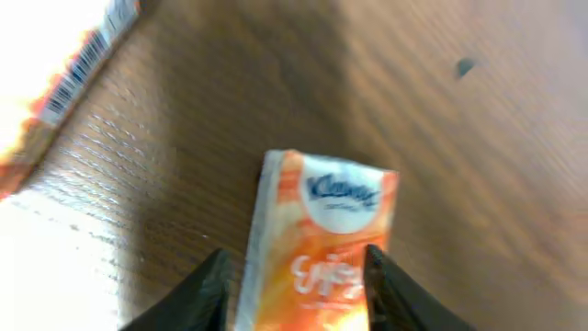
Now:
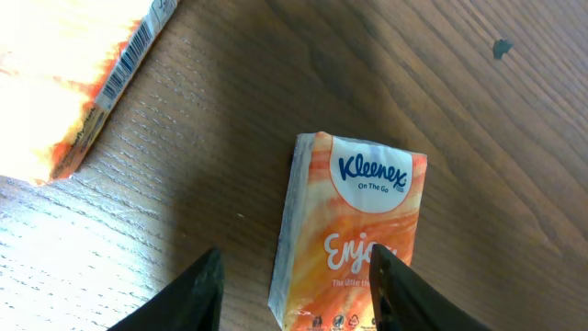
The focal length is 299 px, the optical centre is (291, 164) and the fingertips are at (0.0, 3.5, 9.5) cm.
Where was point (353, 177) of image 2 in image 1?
[323, 198]
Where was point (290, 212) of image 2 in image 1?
[258, 233]
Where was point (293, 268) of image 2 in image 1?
[261, 293]
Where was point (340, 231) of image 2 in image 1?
[308, 253]
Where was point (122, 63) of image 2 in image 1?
[72, 76]
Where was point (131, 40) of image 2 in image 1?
[83, 52]
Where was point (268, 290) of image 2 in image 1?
[235, 314]
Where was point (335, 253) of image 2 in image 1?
[303, 276]
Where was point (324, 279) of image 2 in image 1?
[292, 303]
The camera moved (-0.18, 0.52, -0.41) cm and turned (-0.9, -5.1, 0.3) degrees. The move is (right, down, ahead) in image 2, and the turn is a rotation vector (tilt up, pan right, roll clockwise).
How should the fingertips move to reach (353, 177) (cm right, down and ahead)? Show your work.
Match in image 1: (323, 198)
Lens distortion: small
Without the rotation = (323, 198) rotated by (0.9, 5.1, -0.3) degrees = (350, 193)
Parallax in y = 193 - 177 = 16 px
Pixels from centre = 193 - 164 = 29 px
Depth = (focal length * move down - pixels from centre * move ahead) / parallax = (299 * 0.52 - 29 * (-0.41)) / 16 = (155.48 - (-11.89)) / 16 = 167.37 / 16 = 10.5 cm
Right of the camera = (x - centre x) * depth / focal length = (353 - 291) * 10.5 / 299 = 2.2 cm
Down from the camera = (y - centre y) * depth / focal length = (177 - 164) * 10.5 / 299 = 0.5 cm
Offset = (right, down, depth) - fingertips = (2.2, 0.5, 10.5) - (0.0, 3.5, 9.5) = (2.2, -3.0, 1.0) cm
Between the fingers? no
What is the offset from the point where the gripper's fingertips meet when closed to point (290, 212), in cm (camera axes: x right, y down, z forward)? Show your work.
Match in image 1: (258, 233)
Lens distortion: small
Without the rotation = (258, 233) rotated by (0.9, 5.1, -0.3) degrees = (285, 228)
Parallax in y = 228 - 212 = 16 px
Pixels from centre = 228 - 164 = 64 px
Depth = (focal length * move down - pixels from centre * move ahead) / parallax = (299 * 0.52 - 64 * (-0.41)) / 16 = (155.48 - (-26.24)) / 16 = 181.72 / 16 = 11.4 cm
Right of the camera = (x - centre x) * depth / focal length = (290 - 291) * 11.4 / 299 = 0.0 cm
Down from the camera = (y - centre y) * depth / focal length = (212 - 164) * 11.4 / 299 = 1.8 cm
Offset = (right, down, depth) - fingertips = (0.0, 1.8, 11.4) - (0.0, 3.5, 9.5) = (0.0, -1.7, 1.9) cm
Between the fingers? no
